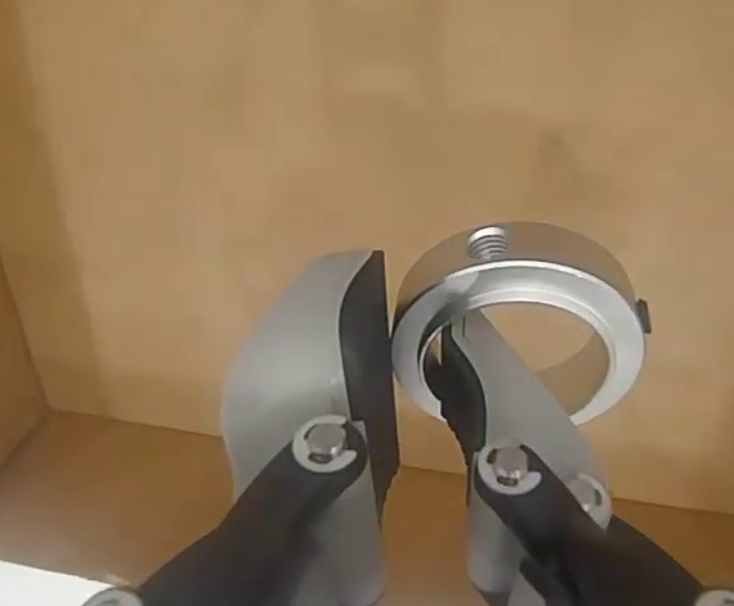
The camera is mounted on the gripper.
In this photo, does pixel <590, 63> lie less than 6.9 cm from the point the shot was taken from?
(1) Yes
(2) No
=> (2) No
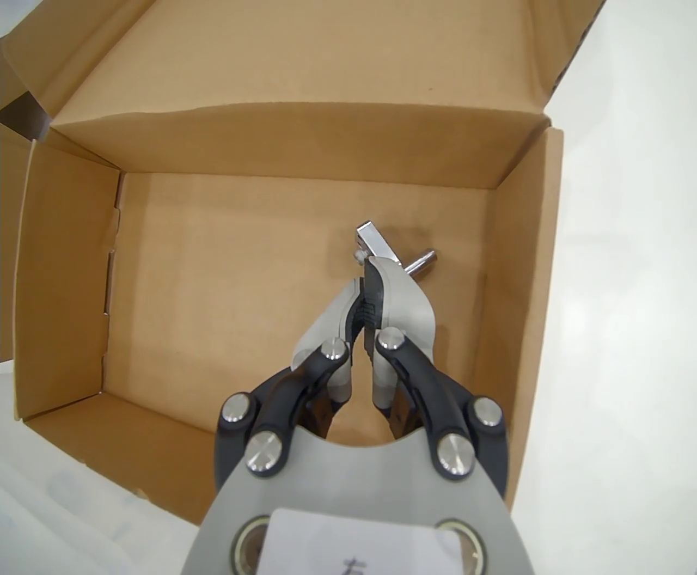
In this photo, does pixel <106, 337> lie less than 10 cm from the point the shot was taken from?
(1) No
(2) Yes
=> (1) No
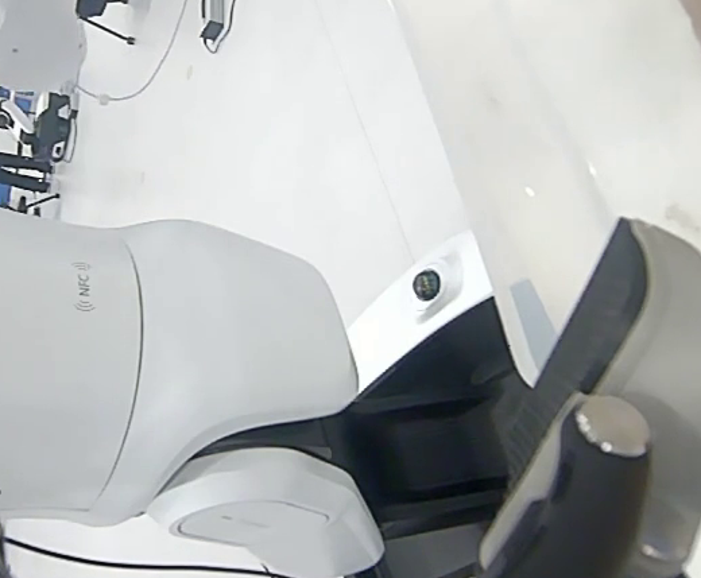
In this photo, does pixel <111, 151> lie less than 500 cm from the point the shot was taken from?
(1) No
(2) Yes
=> (2) Yes
